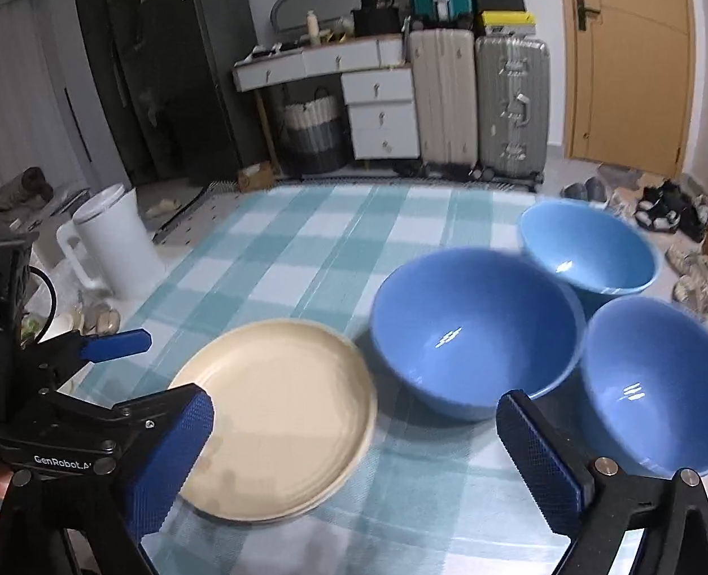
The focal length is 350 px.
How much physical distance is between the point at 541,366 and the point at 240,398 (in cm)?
30.8

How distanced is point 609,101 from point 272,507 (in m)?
2.71

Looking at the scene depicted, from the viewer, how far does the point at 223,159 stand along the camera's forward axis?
87.52 inches

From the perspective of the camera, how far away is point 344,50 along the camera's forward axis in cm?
158.6

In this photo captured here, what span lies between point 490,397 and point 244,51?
2622mm

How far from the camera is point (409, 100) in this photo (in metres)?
1.70

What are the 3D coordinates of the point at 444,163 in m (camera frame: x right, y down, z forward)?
(0.525, -0.727, 1.887)

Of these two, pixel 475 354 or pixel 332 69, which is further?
pixel 332 69

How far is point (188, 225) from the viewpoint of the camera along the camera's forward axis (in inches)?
75.98

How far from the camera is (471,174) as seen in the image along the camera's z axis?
1842 millimetres

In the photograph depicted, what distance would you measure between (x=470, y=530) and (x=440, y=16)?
2011 millimetres

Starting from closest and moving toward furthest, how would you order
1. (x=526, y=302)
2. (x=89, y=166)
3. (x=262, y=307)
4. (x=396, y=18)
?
(x=526, y=302) → (x=262, y=307) → (x=396, y=18) → (x=89, y=166)

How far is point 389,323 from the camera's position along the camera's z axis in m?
0.31

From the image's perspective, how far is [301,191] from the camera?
2.499ft

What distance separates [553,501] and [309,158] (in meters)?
2.26

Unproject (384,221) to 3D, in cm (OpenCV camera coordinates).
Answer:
(5.4, -11.8, 61.2)

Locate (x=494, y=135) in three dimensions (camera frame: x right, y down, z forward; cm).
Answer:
(76.4, -83.3, 165.3)

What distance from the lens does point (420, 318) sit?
0.35 metres

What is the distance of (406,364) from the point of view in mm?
317

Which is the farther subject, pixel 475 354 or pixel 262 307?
pixel 262 307

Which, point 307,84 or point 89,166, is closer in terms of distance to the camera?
point 307,84

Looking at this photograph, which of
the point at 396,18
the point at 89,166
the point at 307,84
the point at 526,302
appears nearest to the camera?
the point at 526,302

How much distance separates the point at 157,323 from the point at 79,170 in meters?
3.77
